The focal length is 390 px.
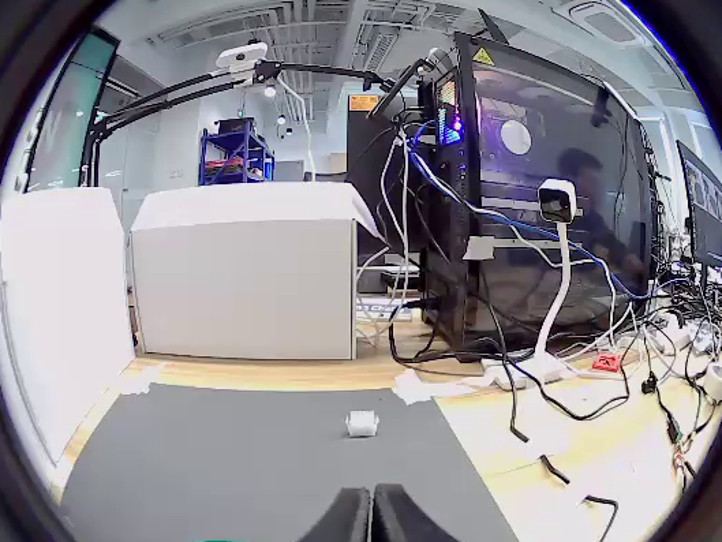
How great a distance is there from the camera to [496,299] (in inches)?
20.13

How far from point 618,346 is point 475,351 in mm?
287

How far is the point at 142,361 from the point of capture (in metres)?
0.472

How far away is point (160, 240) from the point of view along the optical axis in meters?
0.461

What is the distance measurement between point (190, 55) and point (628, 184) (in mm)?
4770

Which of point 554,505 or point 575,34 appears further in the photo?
point 575,34

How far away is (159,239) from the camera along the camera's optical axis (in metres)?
0.460

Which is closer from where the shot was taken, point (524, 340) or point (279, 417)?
point (279, 417)

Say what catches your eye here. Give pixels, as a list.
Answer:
- monitor (709, 209)

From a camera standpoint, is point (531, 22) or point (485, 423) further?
point (531, 22)

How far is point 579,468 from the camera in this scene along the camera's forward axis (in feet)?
0.773

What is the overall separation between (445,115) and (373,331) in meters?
0.373

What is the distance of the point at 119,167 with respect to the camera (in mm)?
3055

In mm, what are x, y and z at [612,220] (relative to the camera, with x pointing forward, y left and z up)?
(517, -435, 94)

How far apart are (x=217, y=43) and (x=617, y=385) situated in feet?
15.797

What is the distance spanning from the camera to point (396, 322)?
69.6 centimetres

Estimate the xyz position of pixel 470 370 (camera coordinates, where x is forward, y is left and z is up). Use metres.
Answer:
(0.484, -0.144, -0.131)

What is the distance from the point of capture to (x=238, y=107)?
15.194 feet
